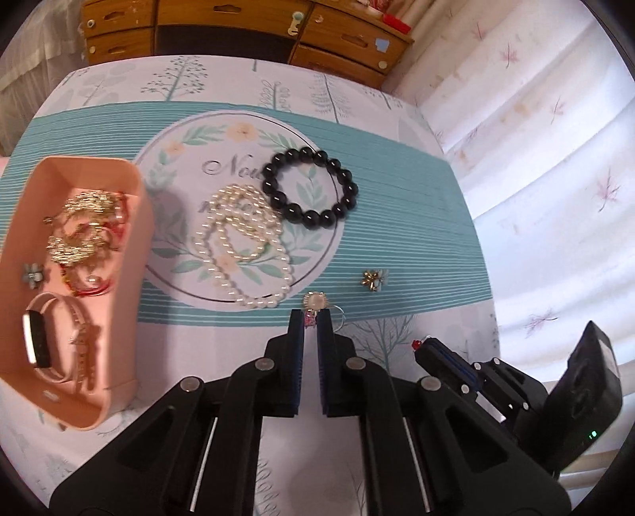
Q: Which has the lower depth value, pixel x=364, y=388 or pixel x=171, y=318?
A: pixel x=364, y=388
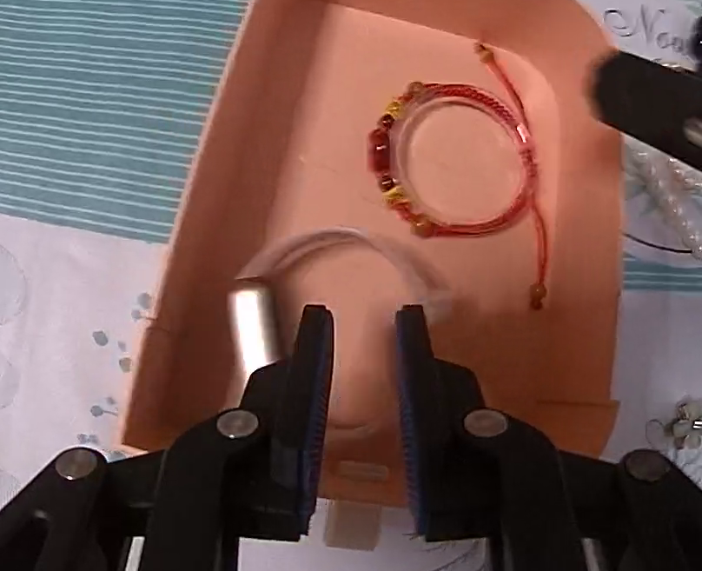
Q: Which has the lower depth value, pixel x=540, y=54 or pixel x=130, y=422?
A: pixel x=130, y=422
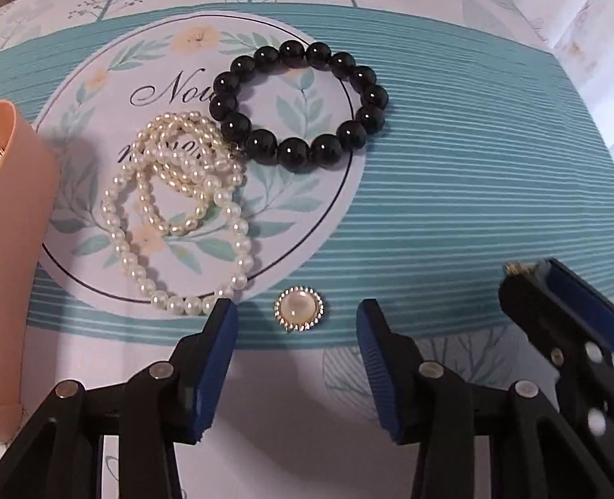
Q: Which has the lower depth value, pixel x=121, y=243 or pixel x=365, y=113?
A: pixel x=121, y=243
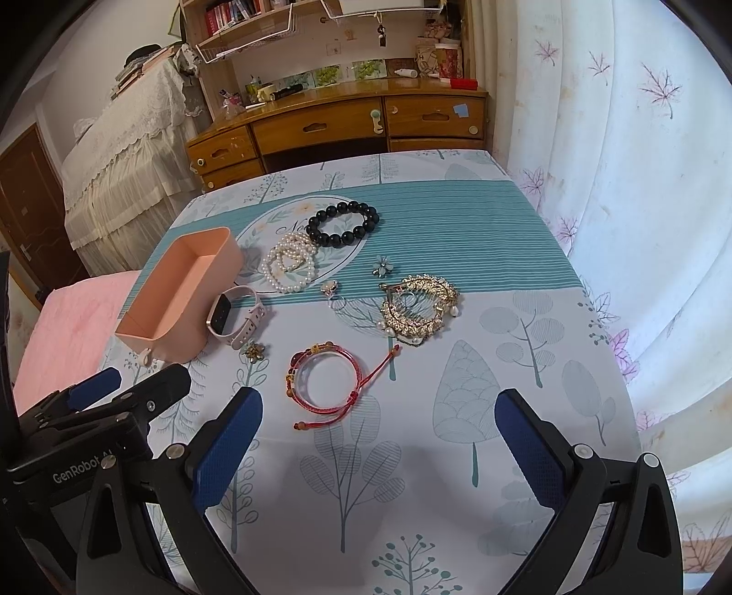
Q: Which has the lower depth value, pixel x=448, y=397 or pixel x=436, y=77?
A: pixel x=448, y=397
